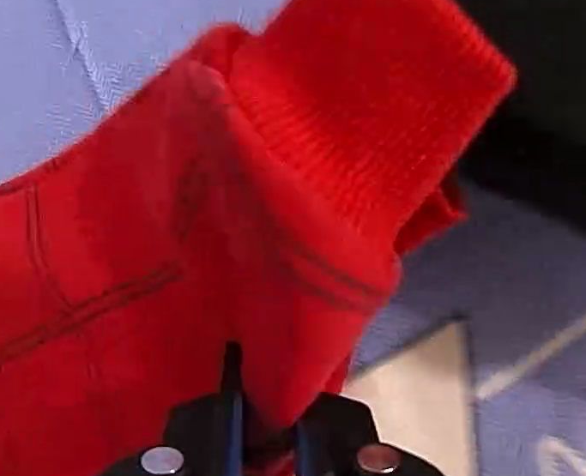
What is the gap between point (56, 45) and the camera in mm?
198

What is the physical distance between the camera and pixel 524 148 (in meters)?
0.143

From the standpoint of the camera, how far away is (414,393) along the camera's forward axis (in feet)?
0.514

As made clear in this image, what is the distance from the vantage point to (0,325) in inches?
6.70

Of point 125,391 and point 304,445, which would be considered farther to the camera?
point 125,391

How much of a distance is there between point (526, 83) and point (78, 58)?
16.7cm

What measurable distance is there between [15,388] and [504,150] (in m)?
0.184

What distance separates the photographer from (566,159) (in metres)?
0.140

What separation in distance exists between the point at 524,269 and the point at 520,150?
0.120ft

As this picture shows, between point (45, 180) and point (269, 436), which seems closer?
point (269, 436)

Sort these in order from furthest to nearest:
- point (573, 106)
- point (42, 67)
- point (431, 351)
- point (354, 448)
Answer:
point (42, 67)
point (431, 351)
point (573, 106)
point (354, 448)

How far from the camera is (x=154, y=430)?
0.153 meters

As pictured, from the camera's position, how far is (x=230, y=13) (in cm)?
18.3

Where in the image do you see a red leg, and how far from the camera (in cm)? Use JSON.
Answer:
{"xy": [126, 283], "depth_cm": 16.0}

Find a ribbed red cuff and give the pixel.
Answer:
(366,94)

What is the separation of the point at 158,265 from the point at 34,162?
0.283 ft

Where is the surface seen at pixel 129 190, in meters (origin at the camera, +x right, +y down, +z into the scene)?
(-0.051, -0.015, 0.159)

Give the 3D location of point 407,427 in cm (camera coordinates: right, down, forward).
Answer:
(3.6, 5.9, 15.6)

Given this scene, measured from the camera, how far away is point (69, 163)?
0.172 meters
